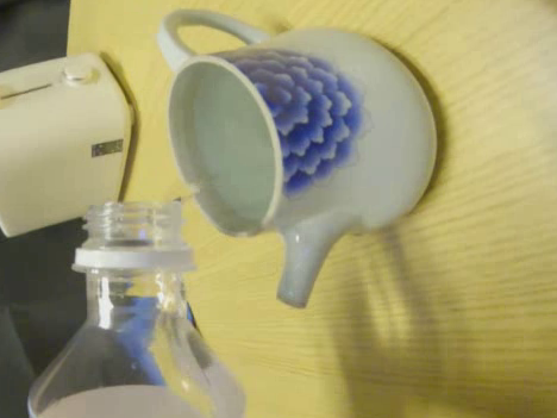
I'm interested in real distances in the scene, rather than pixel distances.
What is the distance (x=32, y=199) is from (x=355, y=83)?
0.35m

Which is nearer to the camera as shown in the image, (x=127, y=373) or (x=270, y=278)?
(x=127, y=373)

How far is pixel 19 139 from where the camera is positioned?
25.9 centimetres

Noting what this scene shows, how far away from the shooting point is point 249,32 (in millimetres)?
160

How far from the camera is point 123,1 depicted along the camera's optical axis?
278 mm

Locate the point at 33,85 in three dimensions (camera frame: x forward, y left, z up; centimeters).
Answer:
(27.1, 19.7, 13.6)

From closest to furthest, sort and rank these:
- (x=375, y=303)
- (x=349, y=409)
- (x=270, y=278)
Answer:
1. (x=375, y=303)
2. (x=349, y=409)
3. (x=270, y=278)

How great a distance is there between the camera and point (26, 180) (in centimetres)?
30.1

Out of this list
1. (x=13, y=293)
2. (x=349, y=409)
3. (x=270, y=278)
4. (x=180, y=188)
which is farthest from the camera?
(x=13, y=293)

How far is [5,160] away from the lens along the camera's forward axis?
0.26 metres

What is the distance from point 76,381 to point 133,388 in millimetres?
16

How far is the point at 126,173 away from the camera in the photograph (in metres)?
0.41

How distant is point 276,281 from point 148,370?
6.72 inches

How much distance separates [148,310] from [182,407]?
30 mm

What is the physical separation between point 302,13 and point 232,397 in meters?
0.18

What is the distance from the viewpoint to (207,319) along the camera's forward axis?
356 mm

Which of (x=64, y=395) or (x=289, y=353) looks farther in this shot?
(x=289, y=353)

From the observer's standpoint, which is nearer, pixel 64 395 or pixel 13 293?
pixel 64 395

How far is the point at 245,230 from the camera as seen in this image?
12.3 cm

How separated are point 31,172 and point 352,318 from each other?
0.30 meters

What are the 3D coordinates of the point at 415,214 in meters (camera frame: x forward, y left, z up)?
(0.157, -0.060, 0.000)

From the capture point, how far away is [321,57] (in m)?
0.12

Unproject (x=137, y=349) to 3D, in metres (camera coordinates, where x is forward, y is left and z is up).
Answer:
(0.084, 0.034, -0.040)
